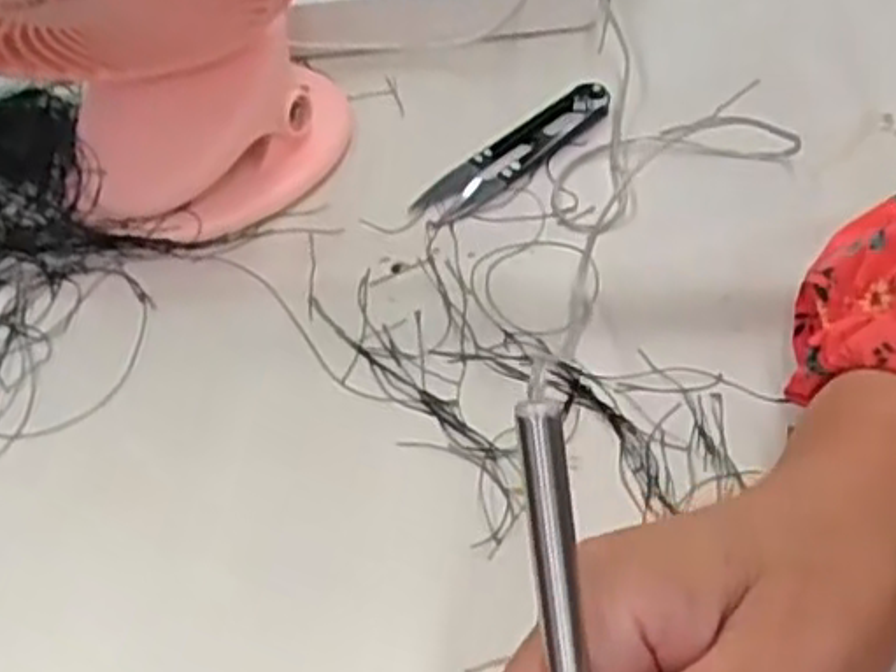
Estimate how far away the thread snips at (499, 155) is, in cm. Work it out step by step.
Endpoints: (416, 215), (606, 87)
Real span ≈ 9.2 cm
Apparent span = √((606 - 416)² + (215 - 87)²) = 229 px
Focal length ≈ 1070 px
Depth = focal length × real span / apparent span = 1070 × 9.2 / 229 = 43.0 cm
